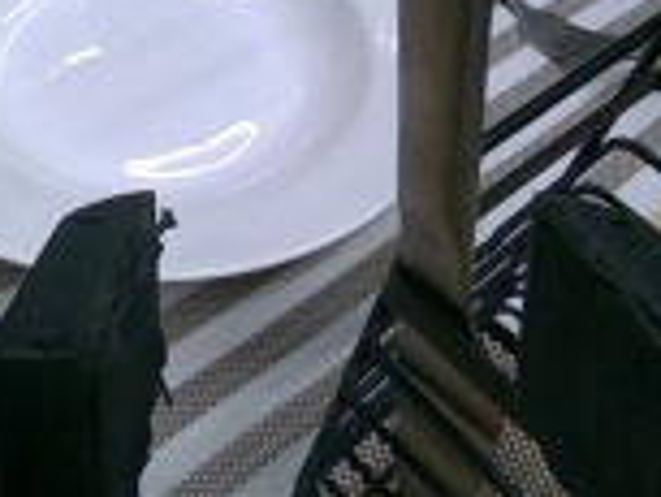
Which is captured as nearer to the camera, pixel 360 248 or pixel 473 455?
pixel 473 455

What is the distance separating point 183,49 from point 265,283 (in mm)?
99

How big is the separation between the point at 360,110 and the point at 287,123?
0.096 feet

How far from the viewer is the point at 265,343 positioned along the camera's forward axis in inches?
10.98

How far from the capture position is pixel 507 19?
387 mm

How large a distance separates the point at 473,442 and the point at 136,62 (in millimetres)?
218

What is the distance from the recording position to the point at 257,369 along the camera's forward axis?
0.274 m

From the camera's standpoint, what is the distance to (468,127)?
101 millimetres

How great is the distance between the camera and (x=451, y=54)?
0.343 feet

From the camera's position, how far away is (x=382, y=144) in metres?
0.292

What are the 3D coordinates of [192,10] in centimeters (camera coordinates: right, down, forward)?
(-5.2, -8.9, 34.7)

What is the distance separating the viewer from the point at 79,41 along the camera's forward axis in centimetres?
32.8

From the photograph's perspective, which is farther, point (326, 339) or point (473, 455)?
point (326, 339)

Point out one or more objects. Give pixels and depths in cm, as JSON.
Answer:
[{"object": "table knife", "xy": [451, 49], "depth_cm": 10.4}]

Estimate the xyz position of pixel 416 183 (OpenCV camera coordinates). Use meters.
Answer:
(0.011, -0.008, 0.121)

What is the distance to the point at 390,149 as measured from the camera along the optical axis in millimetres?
290

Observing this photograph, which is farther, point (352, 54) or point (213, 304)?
point (352, 54)
